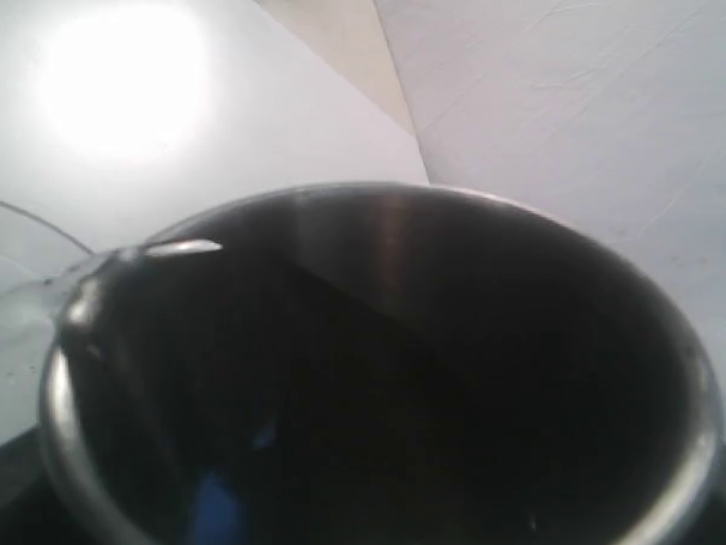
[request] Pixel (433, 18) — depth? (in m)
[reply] around 1.540 m
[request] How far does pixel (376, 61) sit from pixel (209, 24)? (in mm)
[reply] around 777 mm
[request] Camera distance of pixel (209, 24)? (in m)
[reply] around 0.789 m
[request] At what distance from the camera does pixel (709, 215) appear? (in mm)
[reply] around 653 mm
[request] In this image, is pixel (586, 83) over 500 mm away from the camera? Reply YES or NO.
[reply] YES
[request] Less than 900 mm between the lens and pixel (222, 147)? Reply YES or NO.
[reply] YES
